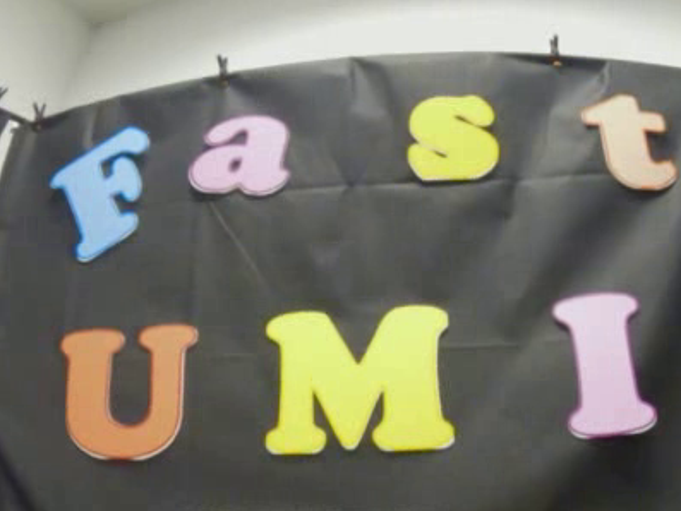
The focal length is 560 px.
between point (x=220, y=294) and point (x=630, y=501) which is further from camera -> point (x=220, y=294)
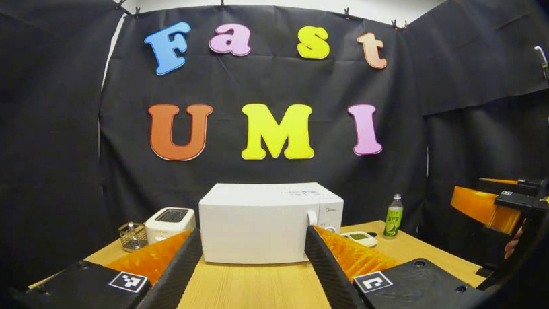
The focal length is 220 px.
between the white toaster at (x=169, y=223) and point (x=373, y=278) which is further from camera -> white toaster at (x=169, y=223)
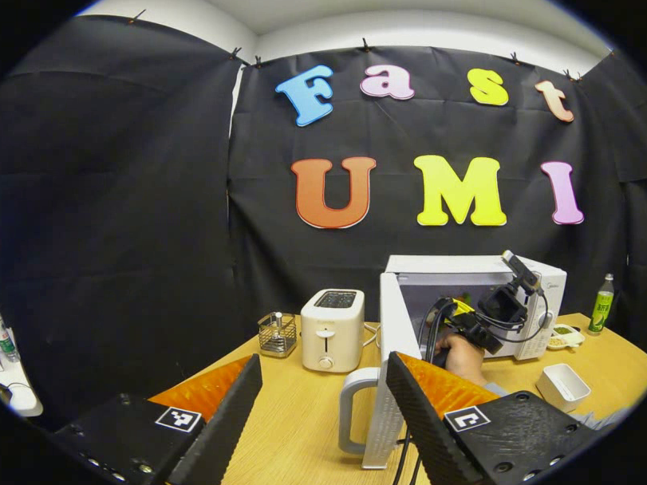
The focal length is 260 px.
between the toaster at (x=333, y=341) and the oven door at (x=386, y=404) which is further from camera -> toaster
